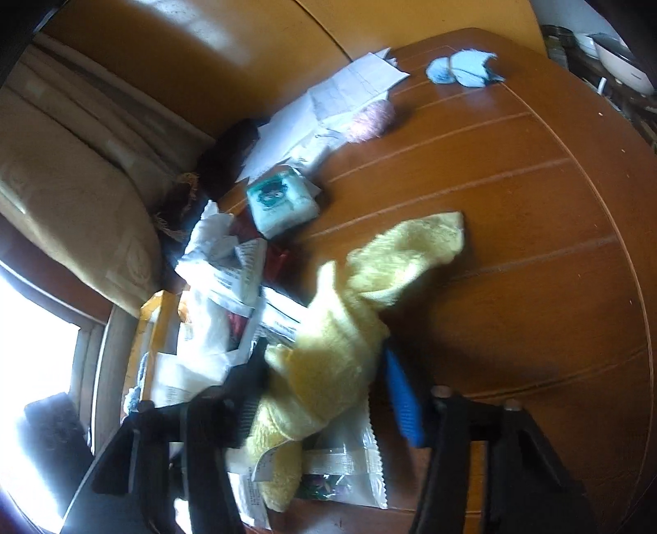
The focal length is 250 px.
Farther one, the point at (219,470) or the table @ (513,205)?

The table @ (513,205).

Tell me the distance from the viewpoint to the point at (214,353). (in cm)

17.5 cm.

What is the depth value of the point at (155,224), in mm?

423 mm.

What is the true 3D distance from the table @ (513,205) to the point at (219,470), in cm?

18.3 cm.

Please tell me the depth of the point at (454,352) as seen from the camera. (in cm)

11.0 cm.

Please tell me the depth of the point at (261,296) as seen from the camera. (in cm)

18.3 cm.

